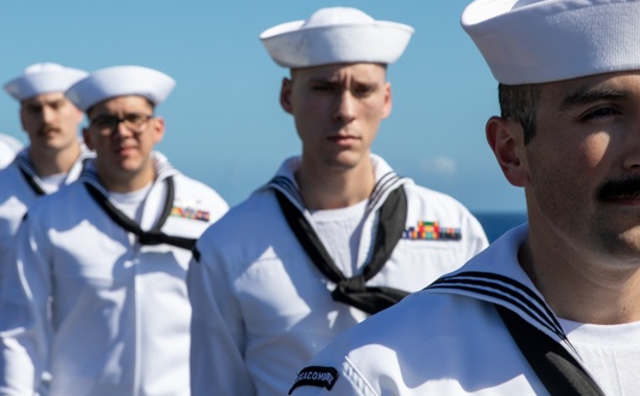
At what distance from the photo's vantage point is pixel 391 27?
4578mm

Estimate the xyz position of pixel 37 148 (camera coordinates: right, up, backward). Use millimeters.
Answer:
(-1515, 266, -7727)

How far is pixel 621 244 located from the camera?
7.05ft

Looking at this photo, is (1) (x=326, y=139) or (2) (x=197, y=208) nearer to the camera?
(1) (x=326, y=139)

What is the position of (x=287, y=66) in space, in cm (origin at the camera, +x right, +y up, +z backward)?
(-10, 42, -461)

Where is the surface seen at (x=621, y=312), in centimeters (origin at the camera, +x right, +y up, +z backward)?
(47, -18, -229)

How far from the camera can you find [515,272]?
7.52 feet

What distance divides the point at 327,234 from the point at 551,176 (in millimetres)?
2160

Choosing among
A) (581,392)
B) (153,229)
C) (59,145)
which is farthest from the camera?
(59,145)

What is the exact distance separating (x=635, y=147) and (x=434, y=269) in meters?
2.22

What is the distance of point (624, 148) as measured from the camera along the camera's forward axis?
2.12 m

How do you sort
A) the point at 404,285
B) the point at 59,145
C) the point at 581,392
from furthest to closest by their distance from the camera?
the point at 59,145 > the point at 404,285 > the point at 581,392

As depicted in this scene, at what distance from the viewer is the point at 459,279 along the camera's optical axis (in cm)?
231

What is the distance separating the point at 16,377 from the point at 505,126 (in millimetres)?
3776

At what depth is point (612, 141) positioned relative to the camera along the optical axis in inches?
84.0

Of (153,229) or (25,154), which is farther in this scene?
(25,154)

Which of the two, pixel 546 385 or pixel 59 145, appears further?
pixel 59 145

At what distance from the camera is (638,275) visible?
2.28 metres

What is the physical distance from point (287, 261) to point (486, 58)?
195cm

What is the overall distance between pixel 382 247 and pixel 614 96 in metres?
2.11

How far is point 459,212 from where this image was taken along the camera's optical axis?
4.47 metres

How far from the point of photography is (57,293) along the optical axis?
18.9 ft

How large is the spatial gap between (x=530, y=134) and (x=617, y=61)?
19cm
